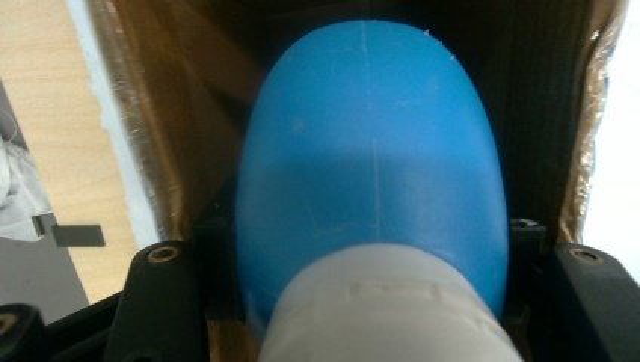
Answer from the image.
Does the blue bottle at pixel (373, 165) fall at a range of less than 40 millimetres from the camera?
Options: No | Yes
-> No
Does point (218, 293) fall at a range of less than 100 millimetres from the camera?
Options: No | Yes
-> Yes
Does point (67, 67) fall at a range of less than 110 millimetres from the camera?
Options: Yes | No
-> No
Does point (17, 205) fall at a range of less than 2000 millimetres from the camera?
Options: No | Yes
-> Yes
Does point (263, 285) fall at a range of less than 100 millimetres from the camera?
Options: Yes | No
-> Yes
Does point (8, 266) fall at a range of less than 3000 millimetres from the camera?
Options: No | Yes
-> Yes
